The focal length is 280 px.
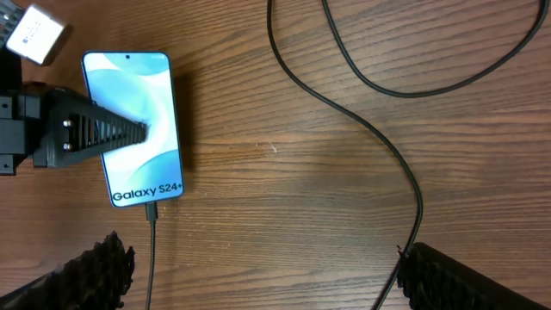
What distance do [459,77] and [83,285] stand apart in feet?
1.04

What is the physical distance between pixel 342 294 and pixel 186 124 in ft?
0.90

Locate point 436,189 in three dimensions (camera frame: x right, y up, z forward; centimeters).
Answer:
(16.6, -3.5, 28.1)

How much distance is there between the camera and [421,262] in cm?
8.8

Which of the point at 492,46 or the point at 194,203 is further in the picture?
the point at 194,203

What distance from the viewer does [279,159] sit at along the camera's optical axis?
320 millimetres

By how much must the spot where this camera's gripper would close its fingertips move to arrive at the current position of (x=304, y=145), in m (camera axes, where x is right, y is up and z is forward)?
(0.035, 0.045, 0.216)

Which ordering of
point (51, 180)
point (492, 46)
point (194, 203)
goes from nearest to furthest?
1. point (492, 46)
2. point (194, 203)
3. point (51, 180)

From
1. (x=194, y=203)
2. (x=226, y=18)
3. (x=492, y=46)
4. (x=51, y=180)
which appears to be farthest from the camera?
(x=51, y=180)

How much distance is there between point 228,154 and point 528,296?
1.110ft

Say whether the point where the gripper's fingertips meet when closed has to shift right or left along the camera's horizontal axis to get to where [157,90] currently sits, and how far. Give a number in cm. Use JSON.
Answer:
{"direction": "left", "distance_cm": 11.6}

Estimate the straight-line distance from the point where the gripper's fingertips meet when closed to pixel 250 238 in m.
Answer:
0.26

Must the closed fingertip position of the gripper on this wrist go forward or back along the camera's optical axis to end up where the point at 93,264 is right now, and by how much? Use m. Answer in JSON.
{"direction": "back", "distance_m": 0.021}

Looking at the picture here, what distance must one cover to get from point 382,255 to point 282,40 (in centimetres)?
25.7

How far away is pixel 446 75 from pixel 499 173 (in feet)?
0.35

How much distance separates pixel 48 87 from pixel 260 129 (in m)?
0.20

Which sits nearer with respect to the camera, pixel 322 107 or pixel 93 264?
pixel 93 264

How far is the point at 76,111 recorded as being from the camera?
0.789 feet

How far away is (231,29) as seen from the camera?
0.32m

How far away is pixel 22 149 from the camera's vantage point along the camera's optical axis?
0.689 feet

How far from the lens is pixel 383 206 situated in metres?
0.30

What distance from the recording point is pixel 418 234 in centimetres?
29.0

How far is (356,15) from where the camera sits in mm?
282

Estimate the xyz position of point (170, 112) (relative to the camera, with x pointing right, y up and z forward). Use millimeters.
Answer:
(-106, 43, 290)

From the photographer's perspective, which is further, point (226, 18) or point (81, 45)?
point (81, 45)

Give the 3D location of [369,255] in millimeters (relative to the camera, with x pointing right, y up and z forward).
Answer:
(106, -111, 306)

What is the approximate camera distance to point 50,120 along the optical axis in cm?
22.9
